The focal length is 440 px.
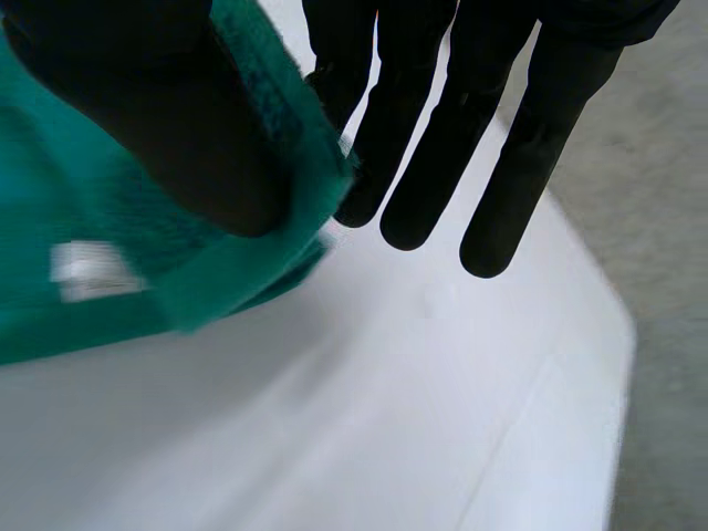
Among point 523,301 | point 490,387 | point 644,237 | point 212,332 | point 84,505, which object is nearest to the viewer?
point 84,505

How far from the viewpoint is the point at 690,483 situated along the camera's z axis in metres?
0.667

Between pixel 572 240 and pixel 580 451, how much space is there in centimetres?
31.5

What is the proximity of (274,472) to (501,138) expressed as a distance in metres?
0.531

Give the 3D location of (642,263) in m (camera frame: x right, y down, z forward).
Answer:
(0.399, 0.003, 0.590)

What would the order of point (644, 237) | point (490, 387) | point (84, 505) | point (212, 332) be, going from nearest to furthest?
point (84, 505) < point (212, 332) < point (490, 387) < point (644, 237)

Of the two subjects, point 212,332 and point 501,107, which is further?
point 501,107

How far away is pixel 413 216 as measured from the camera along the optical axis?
0.426ft

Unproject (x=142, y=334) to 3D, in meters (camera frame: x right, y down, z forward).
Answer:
(-0.094, 0.033, 0.196)

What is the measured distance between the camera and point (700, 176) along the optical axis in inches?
20.30

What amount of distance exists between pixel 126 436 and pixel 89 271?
7.4 centimetres

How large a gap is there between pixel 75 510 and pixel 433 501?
0.612 ft

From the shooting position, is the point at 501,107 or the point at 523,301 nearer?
the point at 523,301

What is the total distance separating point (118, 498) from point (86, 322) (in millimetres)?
72

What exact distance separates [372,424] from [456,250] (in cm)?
19.4

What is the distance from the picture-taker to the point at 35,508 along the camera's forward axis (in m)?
0.150

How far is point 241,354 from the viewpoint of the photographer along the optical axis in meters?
0.222

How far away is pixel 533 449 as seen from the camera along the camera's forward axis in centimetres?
33.9

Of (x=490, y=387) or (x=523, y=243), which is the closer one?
(x=490, y=387)

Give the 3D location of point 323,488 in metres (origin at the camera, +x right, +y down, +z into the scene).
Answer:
(-0.013, 0.114, 0.217)

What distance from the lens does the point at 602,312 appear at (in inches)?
21.91

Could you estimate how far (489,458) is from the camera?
0.303 metres

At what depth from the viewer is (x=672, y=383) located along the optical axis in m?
0.627
